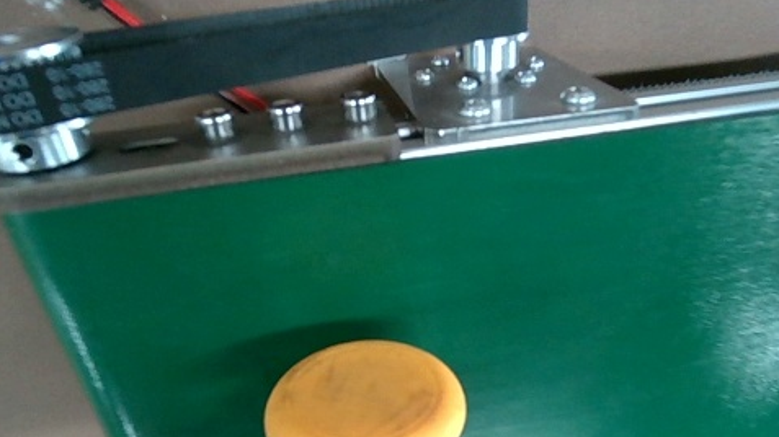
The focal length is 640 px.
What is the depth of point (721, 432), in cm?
20.4
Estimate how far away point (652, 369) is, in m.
0.18
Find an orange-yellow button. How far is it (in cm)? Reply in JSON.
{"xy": [363, 413], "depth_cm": 12.3}
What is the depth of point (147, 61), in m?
0.12
